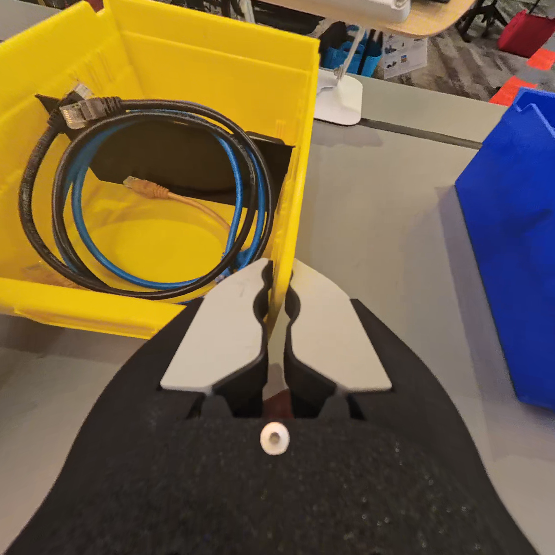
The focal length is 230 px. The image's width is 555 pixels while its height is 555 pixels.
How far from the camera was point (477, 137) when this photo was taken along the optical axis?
0.379 metres

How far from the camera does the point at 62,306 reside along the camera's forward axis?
129 mm

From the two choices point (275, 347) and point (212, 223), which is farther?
point (212, 223)

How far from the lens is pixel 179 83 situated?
269 mm

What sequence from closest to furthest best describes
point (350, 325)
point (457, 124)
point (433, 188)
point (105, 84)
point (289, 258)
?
point (350, 325) < point (289, 258) < point (105, 84) < point (433, 188) < point (457, 124)

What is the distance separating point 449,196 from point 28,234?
413mm

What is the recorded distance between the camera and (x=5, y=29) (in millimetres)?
378

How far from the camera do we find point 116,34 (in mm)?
231

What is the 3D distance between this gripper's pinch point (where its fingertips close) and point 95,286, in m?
0.119

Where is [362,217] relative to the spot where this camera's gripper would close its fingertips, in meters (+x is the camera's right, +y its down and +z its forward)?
(0.098, -0.059, 0.121)

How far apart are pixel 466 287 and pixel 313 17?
5.734ft

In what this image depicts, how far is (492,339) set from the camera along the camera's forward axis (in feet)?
0.681

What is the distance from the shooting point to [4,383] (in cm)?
15.3

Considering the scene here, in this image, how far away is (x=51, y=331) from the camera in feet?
0.562

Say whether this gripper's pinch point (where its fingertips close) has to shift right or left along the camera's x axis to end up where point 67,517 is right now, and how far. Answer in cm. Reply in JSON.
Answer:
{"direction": "left", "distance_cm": 3.5}

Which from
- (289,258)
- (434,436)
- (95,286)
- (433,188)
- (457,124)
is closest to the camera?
(434,436)

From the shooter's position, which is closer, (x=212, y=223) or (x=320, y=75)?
(x=212, y=223)

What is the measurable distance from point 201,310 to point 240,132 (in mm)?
143

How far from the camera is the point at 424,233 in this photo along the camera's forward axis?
0.263 m

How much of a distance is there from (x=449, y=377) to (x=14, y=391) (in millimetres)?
311

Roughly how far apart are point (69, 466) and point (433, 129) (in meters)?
0.523

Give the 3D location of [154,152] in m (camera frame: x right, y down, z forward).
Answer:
(-0.105, -0.107, 0.199)

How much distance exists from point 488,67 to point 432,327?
3.799m

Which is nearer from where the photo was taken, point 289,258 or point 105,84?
point 289,258

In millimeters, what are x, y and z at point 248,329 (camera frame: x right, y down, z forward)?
(-10, 18, 80)

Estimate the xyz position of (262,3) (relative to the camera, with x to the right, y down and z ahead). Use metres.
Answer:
(-0.081, -1.490, 1.264)

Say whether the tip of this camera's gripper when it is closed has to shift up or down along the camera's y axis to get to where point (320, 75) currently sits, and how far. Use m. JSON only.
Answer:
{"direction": "up", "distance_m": 0.348}
